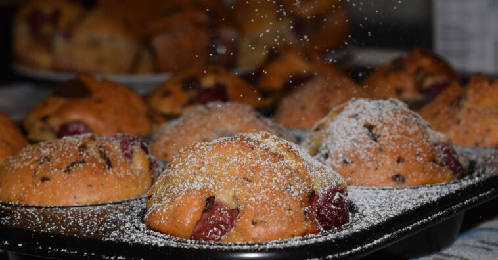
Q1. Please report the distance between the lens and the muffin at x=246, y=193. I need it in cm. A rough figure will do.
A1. 37

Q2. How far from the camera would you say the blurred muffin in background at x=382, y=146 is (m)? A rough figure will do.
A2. 0.44

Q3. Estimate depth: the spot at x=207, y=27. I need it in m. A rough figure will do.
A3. 0.80

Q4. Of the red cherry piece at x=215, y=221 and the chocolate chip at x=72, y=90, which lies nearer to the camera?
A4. red cherry piece

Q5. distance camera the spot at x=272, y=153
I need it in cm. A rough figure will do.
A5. 38

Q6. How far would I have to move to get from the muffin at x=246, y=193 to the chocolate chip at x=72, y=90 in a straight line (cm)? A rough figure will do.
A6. 24

